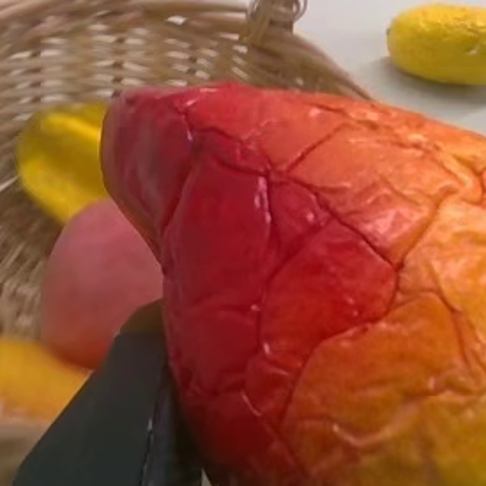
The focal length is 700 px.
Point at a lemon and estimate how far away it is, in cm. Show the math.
Position in the image: (446, 43)
Edge pixels: (454, 6), (454, 83)
Apparent size = 83 - 6 = 77 px
Actual size ≈ 4.4 cm
Depth = focal length · actual size / apparent size = 700 · 4.4 / 77 = 40.0 cm
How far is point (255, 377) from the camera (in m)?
0.062
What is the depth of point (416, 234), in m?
0.062
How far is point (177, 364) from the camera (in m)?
0.069
